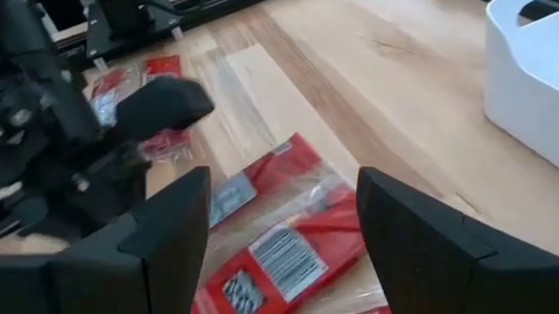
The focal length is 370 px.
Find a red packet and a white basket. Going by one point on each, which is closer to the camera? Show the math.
Red packet: pixel (300, 254), depth ≈ 22.3 cm
White basket: pixel (550, 55), depth ≈ 27.8 cm
Compare the depths: 22.3 < 27.8
Answer: red packet
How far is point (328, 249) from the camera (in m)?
0.219
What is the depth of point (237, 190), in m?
0.270
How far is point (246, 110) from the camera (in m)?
0.344
